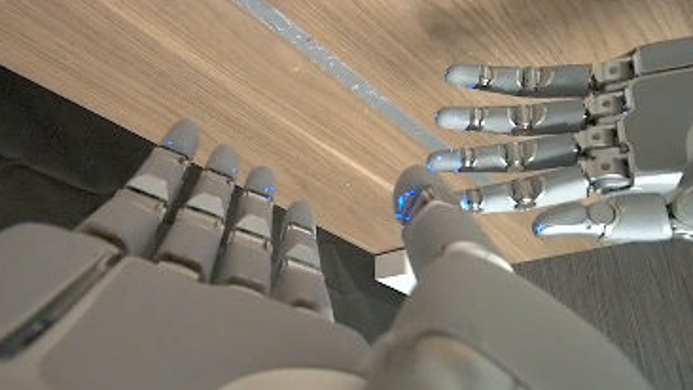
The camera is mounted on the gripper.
At what distance from the camera does the spot at x=254, y=106 appear?
a: 13.6 cm b: 20.2 cm c: 44.5 cm d: 30.0 cm
c
The spot at x=635, y=226 is how far from the spot at x=364, y=84?
a: 155.2 cm b: 23.9 cm c: 44.6 cm d: 83.2 cm
b
From the spot at x=254, y=106, how far is the spot at x=676, y=152?
a: 64.5 cm b: 122.0 cm c: 34.2 cm d: 18.1 cm
c
From where this photo was taken, how far away is the spot at x=315, y=29?
a: 36.1 cm b: 25.2 cm
a
Next, the distance between the spot at x=48, y=19 and the spot at x=523, y=14.
a: 72.4 cm b: 40.8 cm
b
distance from camera to the spot at x=635, y=226?
a: 43.1 cm b: 16.2 cm c: 26.4 cm d: 9.9 cm
c
Report the depth value at the spot at x=523, y=14.
a: 49.2 cm b: 69.2 cm c: 35.0 cm
c
